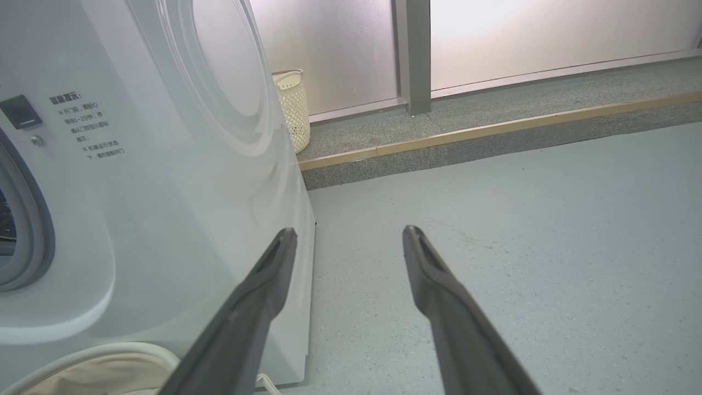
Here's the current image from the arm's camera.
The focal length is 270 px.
From the lens, the spot at pixel <498, 88> is about 1133 millimetres away.
The z-distance from the camera to the basket @ <98, 354> is 329 millimetres.
The z-distance from the camera to the spot at pixel <280, 92> is 812 millimetres.
